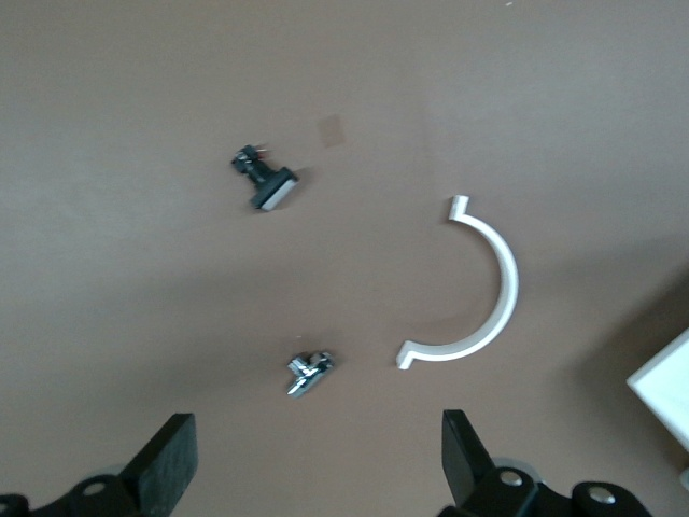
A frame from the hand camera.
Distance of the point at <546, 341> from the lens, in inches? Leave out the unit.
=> 18.3
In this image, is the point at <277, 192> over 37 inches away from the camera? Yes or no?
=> no
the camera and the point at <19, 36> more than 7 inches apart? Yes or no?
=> yes
